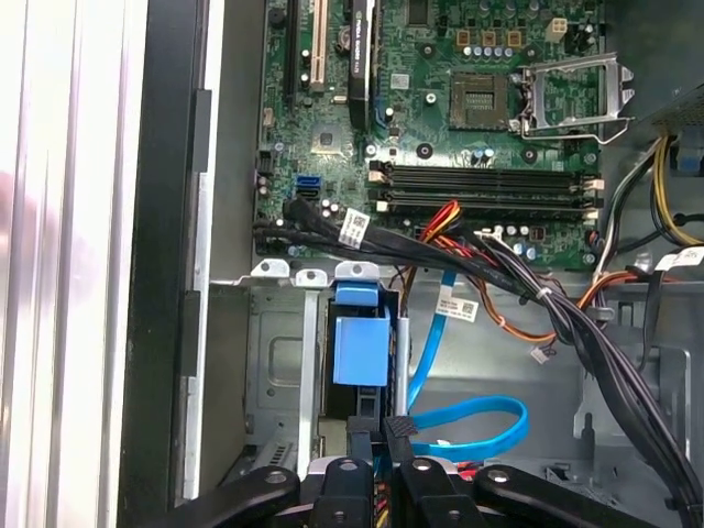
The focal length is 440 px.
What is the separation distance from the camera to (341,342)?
16.9 cm

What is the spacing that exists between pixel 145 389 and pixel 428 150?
241 millimetres

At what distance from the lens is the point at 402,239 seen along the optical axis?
23.5 cm

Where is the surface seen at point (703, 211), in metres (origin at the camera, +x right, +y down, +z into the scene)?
(0.258, -0.042, 0.315)

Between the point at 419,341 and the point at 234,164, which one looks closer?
the point at 234,164

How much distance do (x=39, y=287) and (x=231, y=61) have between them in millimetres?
241

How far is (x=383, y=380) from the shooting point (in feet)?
0.555

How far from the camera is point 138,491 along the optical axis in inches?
6.01

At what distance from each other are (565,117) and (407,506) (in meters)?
0.300

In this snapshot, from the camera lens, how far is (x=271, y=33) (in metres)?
0.321

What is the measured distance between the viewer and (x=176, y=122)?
6.21 inches

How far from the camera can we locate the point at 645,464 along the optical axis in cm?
25.8

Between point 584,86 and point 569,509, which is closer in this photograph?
point 569,509

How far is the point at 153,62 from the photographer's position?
6.24 inches

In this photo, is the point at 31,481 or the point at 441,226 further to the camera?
the point at 31,481

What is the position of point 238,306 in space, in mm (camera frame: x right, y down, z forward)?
(-74, 25, 292)

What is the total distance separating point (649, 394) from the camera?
213 millimetres

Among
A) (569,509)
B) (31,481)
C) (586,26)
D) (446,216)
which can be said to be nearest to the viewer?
(569,509)

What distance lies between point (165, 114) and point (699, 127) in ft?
1.046

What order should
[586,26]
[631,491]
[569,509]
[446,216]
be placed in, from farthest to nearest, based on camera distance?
[586,26] > [631,491] > [446,216] > [569,509]

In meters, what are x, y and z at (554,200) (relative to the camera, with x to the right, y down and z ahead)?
(0.143, -0.047, 0.302)

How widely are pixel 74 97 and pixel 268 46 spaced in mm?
160

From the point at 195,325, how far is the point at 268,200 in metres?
0.168
